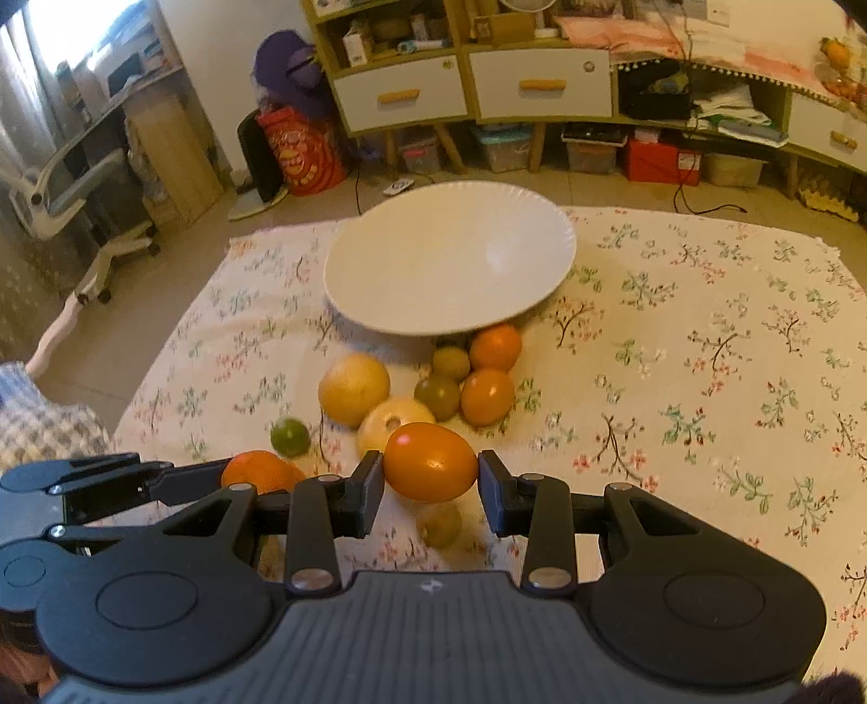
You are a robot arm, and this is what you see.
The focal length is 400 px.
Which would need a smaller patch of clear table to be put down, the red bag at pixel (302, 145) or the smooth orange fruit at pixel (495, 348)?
the smooth orange fruit

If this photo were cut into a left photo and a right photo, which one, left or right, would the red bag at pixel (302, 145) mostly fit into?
left

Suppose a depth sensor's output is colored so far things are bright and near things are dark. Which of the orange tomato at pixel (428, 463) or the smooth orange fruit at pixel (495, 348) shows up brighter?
the smooth orange fruit

